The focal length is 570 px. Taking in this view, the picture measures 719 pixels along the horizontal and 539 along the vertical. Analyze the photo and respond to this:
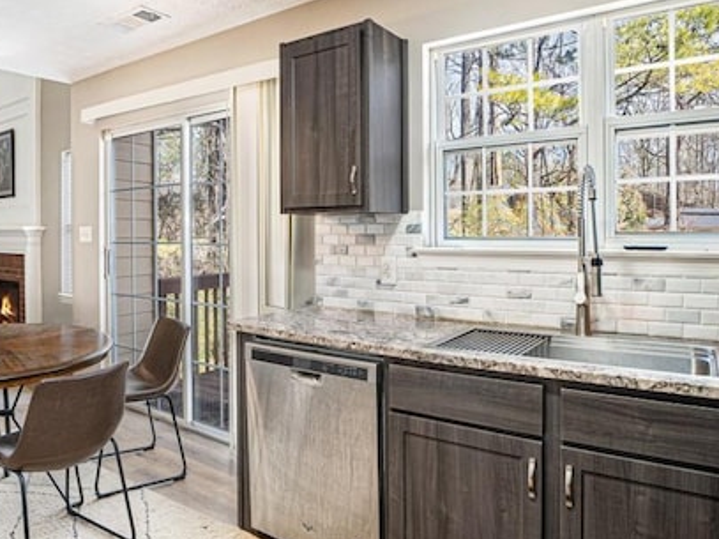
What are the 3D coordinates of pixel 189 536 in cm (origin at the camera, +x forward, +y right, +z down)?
(248, -75, 117)

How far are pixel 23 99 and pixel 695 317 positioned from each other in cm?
566

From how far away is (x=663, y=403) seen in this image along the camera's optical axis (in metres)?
1.66

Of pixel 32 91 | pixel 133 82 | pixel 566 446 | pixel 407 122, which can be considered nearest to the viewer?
pixel 566 446

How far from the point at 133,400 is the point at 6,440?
2.24ft

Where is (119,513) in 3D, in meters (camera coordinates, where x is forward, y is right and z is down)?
(2.63, -1.14, 1.15)

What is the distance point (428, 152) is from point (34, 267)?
13.7 feet

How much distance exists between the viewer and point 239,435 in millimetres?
2494

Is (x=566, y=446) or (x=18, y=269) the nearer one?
(x=566, y=446)

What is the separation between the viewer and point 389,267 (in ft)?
9.42

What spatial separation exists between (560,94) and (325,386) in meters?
1.59

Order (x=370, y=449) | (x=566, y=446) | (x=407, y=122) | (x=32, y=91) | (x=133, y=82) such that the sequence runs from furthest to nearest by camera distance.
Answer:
(x=32, y=91)
(x=133, y=82)
(x=407, y=122)
(x=370, y=449)
(x=566, y=446)

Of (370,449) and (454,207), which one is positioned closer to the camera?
(370,449)

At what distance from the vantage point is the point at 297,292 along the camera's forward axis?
3216 mm

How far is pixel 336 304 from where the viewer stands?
3.05m

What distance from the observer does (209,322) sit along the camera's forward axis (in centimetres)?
371

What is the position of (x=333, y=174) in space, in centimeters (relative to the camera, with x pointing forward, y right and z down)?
(256, -13, -43)

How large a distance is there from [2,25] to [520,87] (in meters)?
3.01

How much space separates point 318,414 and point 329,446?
0.40 feet

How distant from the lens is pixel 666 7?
7.61ft

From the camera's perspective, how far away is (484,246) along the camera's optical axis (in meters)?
2.73

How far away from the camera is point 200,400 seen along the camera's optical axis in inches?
149

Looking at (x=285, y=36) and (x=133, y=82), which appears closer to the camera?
(x=285, y=36)
